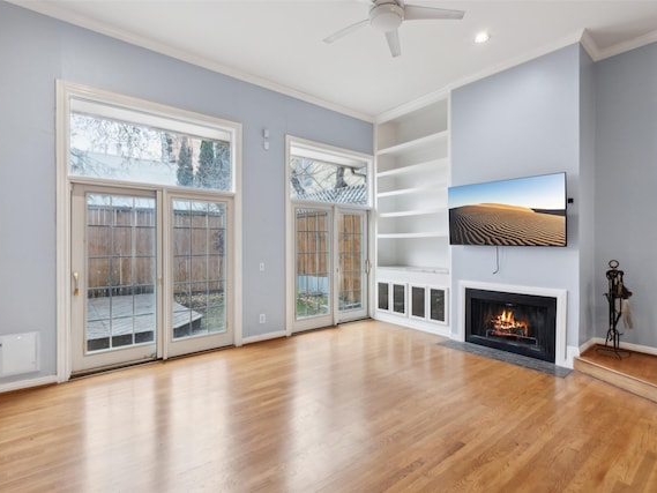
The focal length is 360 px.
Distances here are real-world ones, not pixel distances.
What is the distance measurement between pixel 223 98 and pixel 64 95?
1683 millimetres

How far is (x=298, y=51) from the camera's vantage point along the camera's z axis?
4142 mm

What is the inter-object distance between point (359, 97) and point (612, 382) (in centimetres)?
470

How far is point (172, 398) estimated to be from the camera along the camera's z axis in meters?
3.12

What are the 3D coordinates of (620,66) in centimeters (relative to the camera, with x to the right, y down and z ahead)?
(336, -207, 403)

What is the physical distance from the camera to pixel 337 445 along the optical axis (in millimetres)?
2384

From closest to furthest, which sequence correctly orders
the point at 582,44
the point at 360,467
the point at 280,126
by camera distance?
the point at 360,467, the point at 582,44, the point at 280,126

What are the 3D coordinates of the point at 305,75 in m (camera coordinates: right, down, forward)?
(-0.30, -2.28, 4.74)

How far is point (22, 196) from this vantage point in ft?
10.9

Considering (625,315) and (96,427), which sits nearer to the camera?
(96,427)

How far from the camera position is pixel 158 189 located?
4116 mm

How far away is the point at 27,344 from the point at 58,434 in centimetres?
124

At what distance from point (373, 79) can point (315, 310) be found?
348cm

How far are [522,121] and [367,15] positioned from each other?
2217 mm

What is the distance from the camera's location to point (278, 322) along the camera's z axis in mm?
5133

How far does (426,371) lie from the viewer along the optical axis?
12.3 feet

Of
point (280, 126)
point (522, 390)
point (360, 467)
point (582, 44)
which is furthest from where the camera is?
point (280, 126)

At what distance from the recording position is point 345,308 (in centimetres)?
606

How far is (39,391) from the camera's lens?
10.7ft

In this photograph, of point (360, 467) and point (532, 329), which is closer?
point (360, 467)

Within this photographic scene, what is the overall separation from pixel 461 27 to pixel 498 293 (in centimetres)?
306

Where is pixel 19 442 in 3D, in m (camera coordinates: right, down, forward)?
(-2.10, 1.33, 2.44)

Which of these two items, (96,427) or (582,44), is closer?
(96,427)
